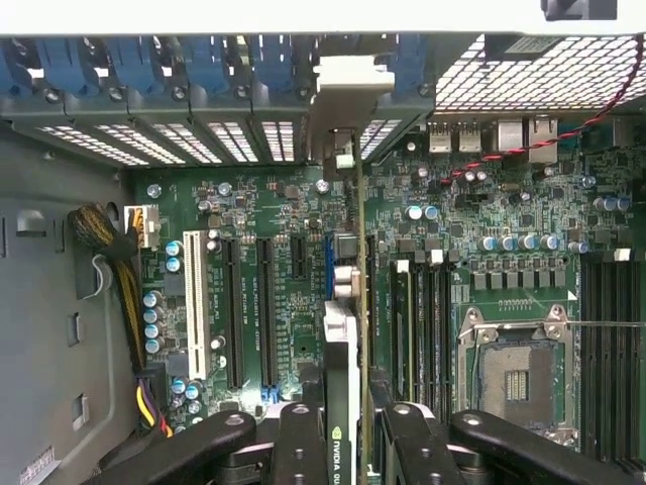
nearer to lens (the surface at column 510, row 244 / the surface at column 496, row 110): the surface at column 496, row 110
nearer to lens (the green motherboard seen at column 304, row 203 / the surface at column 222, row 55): the surface at column 222, row 55
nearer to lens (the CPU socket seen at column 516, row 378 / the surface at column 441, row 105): the surface at column 441, row 105
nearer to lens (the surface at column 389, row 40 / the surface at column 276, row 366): the surface at column 389, row 40
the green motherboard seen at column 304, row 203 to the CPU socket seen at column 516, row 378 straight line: 6.9 inches
